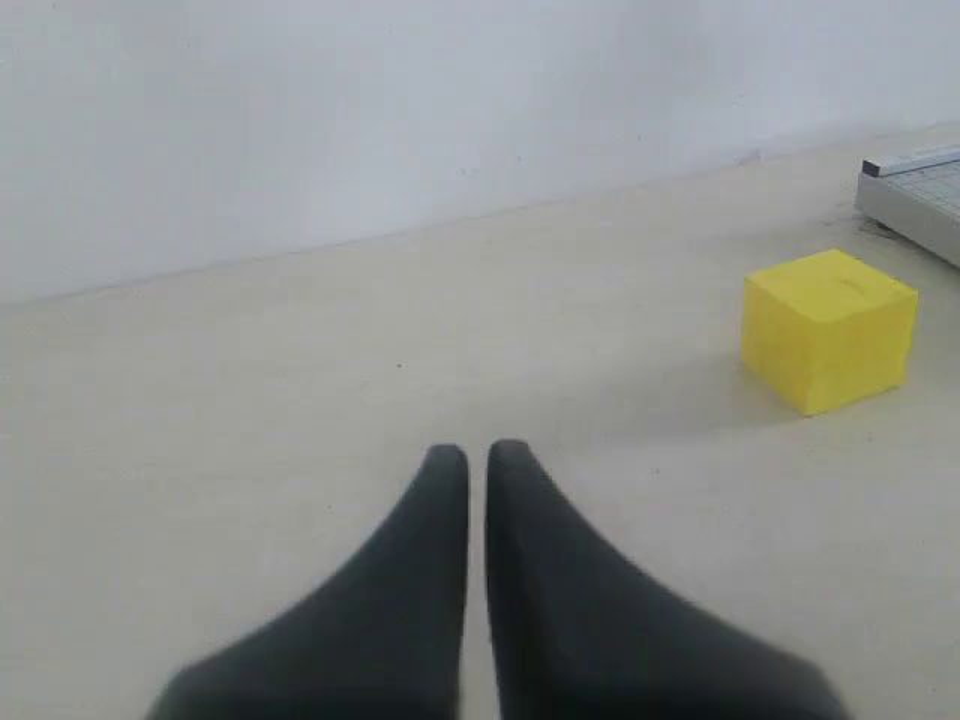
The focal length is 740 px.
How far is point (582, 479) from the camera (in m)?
0.374
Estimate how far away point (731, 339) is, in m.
0.462
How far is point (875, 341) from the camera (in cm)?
38.8
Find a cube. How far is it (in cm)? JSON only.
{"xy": [828, 321], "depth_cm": 37.2}
